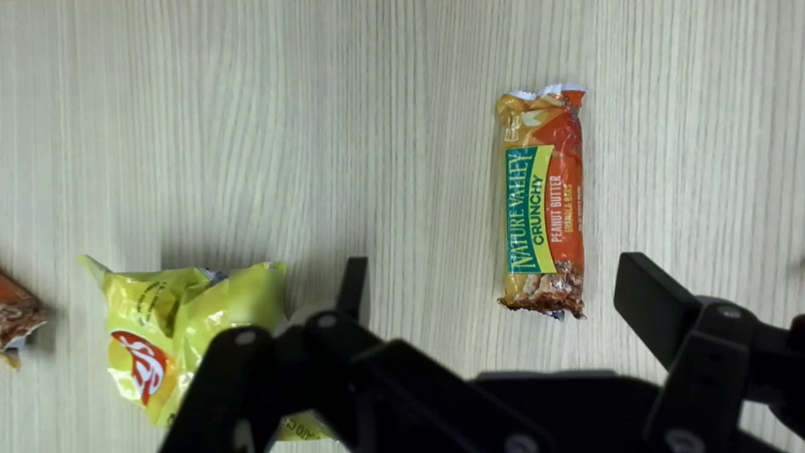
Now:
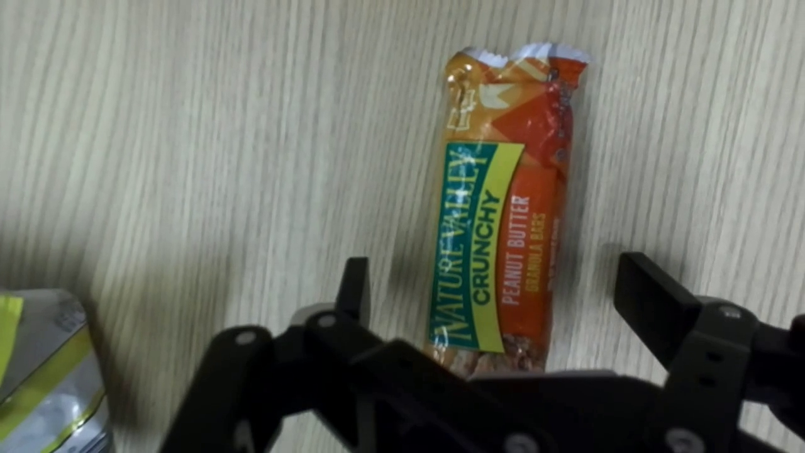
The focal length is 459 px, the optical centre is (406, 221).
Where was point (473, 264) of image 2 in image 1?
[531, 220]
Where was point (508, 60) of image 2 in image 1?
[536, 95]
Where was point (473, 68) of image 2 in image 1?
[515, 102]
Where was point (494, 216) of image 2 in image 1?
[540, 189]
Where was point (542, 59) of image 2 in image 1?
[557, 93]
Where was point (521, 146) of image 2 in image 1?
[551, 146]
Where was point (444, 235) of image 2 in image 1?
[510, 205]
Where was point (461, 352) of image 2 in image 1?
[530, 275]
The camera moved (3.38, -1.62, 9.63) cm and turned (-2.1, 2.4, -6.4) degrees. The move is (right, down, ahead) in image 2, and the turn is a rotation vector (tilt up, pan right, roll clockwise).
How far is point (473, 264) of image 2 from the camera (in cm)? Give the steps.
In image 1: (531, 220)
Lens distortion: small
With the camera's turn undone = (531, 220) rotated by (2.1, -2.4, 6.4) degrees = (511, 216)
Shift in y = 216 − 264 = -48 px
Pixels from centre = 216 − 221 = -5 px
Depth = (focal length × move down − pixels from centre × move ahead) / shift = (459 × (-1.62) − (-5) × 9.63) / (-48) = (-743.58 − (-48.15)) / (-48) = -695.43 / (-48) = 14.5 cm
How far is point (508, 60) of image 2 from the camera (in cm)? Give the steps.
In image 1: (536, 95)
Lens distortion: small
With the camera's turn undone = (536, 95) rotated by (2.1, -2.4, 6.4) degrees = (531, 93)
Shift in y = 93 − 60 = 33 px
Pixels from centre = 93 − 221 = -128 px
Depth = (focal length × move down − pixels from centre × move ahead) / shift = (459 × (-1.62) − (-128) × 9.63) / 33 = (-743.58 − (-1232.64)) / 33 = 489.06 / 33 = 14.8 cm
